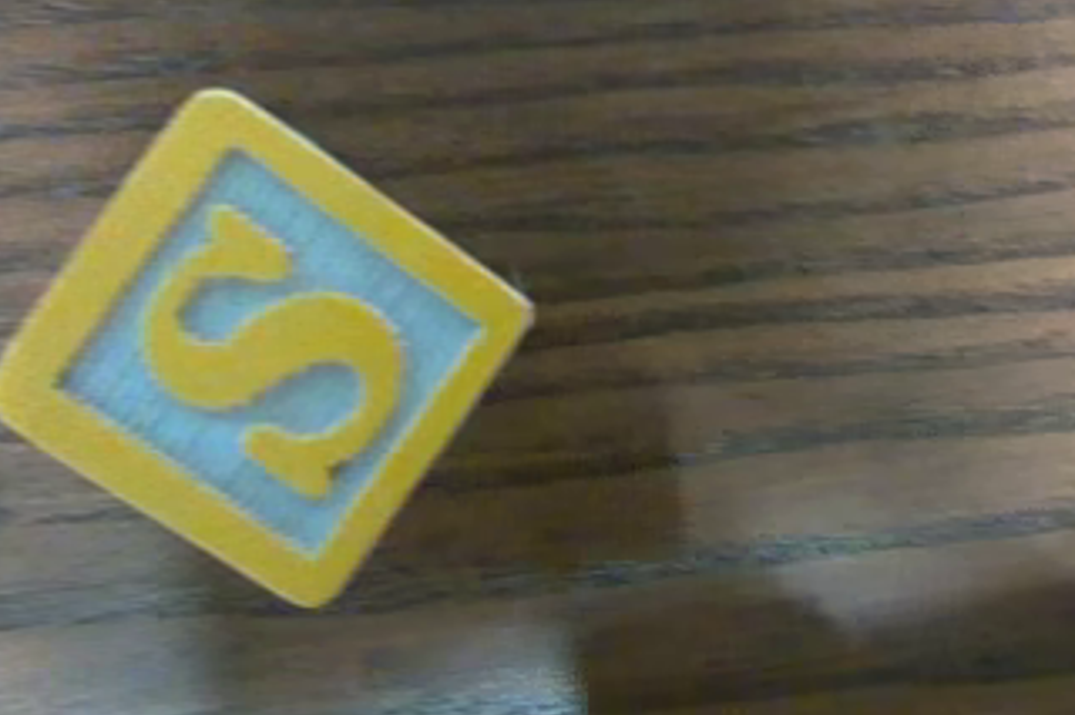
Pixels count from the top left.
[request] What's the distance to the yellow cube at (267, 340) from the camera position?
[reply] I'd estimate 82 mm.
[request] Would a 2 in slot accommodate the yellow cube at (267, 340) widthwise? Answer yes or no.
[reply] Yes
